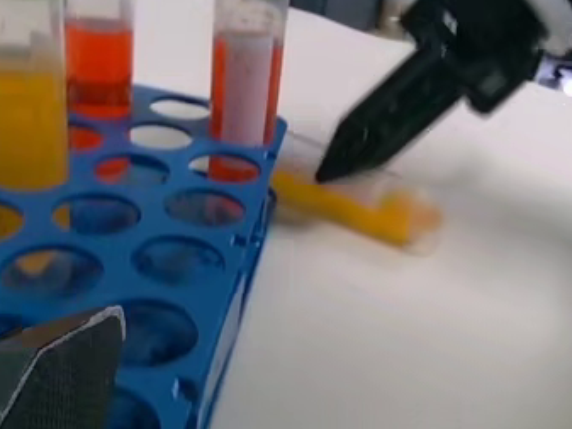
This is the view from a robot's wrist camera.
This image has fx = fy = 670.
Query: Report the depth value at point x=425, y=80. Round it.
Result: approximately 12 inches
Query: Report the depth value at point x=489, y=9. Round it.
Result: approximately 11 inches
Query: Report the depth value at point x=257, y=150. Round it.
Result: approximately 11 inches
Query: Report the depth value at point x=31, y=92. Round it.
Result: approximately 9 inches
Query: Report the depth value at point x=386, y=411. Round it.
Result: approximately 9 inches
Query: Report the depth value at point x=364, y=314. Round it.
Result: approximately 11 inches
